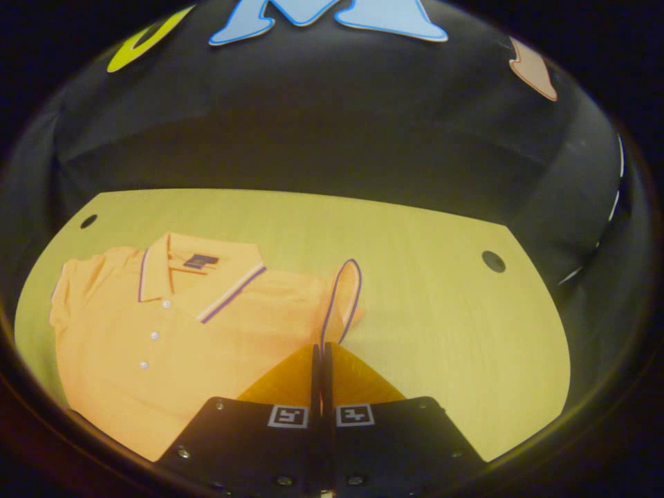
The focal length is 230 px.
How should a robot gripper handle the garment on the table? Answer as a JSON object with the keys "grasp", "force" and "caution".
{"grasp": "pinch a fold or edge of the fabric, such as the sleeve hem", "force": "gentle but firm enough that the cloth does not slip", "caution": "avoid pulling on the buttons or stretching the collar"}
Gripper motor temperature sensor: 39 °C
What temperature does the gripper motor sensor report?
The gripper motor temperature sensor reads 39 °C.
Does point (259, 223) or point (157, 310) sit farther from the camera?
Point (259, 223).
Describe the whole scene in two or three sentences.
A light orange polo shirt with striped trim lies on a pale yellowish table with dark round holes near its far corners. Behind the table hangs dark fabric with large colored letters on it, partly cut off at the top. The dark jaws of a gripper, carrying two black-and-white square markers, reach in from the bottom of the view.
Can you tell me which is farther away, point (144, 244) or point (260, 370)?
Point (144, 244).
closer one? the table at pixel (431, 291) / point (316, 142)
The table at pixel (431, 291).
